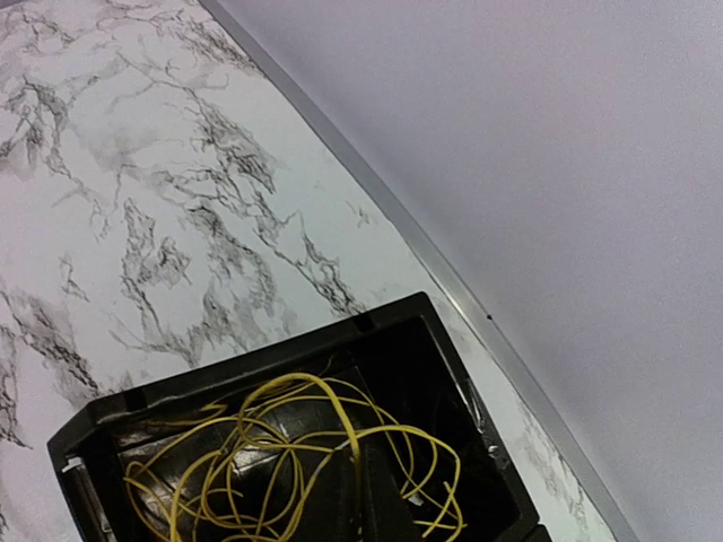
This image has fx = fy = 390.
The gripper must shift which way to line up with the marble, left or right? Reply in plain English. I'm going with left.
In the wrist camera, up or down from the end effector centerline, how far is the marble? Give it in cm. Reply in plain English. Shift 0.8 centimeters up to line up.
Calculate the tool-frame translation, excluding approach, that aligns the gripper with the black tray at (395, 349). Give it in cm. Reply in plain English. It's 2.0 centimeters right and 2.4 centimeters down in the gripper's frame.
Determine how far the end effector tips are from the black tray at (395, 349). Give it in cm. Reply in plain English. Looks like 8.8 centimeters.
